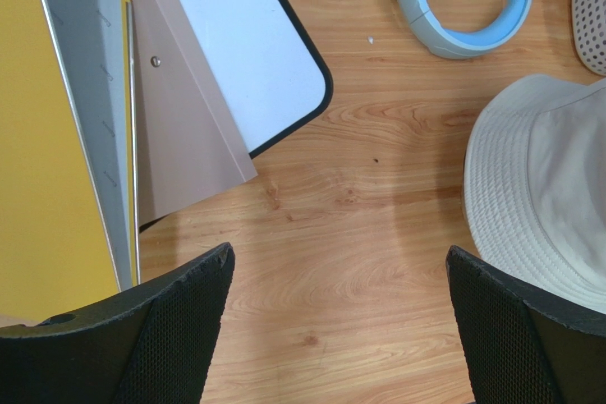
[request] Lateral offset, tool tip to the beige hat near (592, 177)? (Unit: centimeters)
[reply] Right: 19.2 centimetres
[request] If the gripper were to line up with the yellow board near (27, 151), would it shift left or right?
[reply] Left
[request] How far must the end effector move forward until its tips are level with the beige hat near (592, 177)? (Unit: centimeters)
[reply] Around 11.4 centimetres
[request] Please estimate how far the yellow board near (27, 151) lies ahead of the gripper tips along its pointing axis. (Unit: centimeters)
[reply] Around 10.0 centimetres
